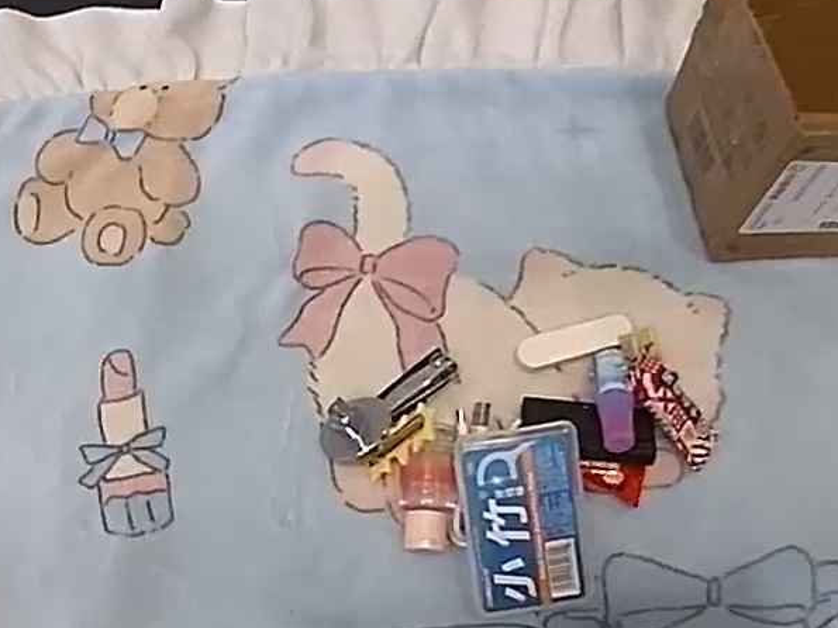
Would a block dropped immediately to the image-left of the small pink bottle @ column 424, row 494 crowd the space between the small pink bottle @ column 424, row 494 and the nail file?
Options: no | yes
no
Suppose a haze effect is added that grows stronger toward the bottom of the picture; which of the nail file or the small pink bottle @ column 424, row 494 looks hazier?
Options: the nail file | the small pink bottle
the small pink bottle
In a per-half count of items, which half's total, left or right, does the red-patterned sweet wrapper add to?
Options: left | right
right
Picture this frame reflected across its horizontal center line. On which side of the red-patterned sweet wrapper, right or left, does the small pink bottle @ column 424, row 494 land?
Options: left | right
left
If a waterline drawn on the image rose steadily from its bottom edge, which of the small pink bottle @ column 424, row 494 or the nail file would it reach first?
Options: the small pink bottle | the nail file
the small pink bottle
